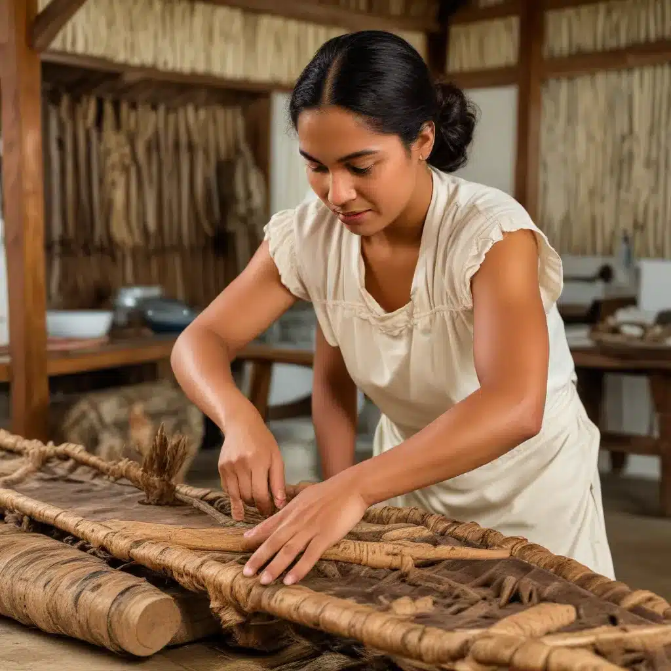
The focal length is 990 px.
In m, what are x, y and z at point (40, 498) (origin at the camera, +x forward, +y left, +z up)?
(1.59, 0.47, -0.26)

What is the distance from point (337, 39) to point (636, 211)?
377 centimetres

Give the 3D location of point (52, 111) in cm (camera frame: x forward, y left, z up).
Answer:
(468, 134, 106)

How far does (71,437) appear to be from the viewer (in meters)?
3.96

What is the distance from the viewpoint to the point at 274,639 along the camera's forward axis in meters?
1.23

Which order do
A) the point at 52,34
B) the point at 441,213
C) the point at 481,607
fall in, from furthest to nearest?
the point at 52,34 > the point at 441,213 > the point at 481,607

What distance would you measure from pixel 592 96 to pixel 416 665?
173 inches

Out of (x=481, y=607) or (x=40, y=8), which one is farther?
(x=40, y=8)

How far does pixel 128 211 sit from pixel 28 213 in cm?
143

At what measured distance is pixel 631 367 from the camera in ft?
13.9

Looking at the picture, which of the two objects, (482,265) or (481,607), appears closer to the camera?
(481,607)

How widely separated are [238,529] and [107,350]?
2951mm

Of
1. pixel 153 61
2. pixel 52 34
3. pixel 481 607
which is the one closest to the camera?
pixel 481 607

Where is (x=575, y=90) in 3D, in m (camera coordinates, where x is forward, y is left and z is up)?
(5.00, -1.21, 1.24)

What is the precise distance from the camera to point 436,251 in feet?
5.12

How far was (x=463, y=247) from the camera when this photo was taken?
147cm

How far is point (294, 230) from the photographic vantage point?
1.73m

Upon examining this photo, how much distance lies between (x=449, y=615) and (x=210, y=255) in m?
4.60

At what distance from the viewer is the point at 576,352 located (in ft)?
14.3

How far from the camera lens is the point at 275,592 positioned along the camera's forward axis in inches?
44.6

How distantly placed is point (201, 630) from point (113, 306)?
3674 millimetres

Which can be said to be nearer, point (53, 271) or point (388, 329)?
point (388, 329)

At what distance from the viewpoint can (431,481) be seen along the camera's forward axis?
4.20ft
